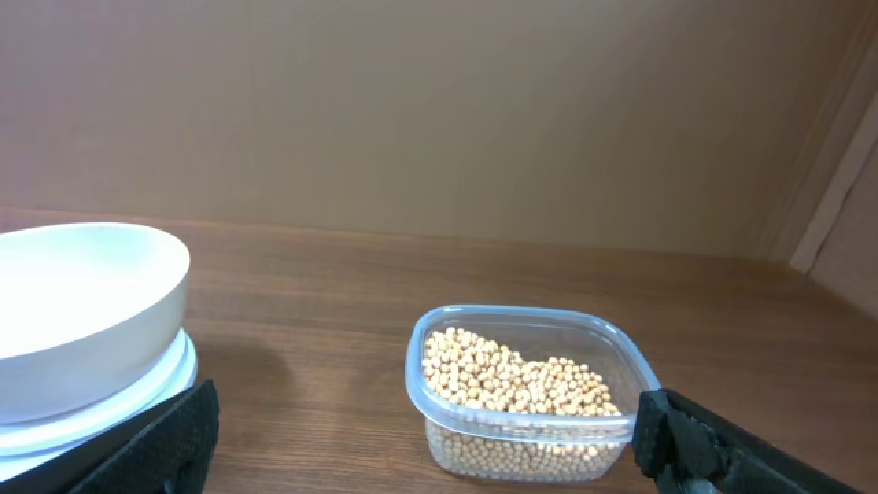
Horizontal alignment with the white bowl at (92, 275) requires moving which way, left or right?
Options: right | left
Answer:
left
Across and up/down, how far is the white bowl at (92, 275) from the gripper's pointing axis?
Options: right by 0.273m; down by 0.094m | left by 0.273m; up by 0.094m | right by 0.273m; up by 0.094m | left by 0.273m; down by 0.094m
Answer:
left by 0.273m; down by 0.094m
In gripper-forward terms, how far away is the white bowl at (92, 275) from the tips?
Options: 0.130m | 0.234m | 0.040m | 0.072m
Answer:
0.234m
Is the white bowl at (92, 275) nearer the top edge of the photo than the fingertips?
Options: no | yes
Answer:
yes
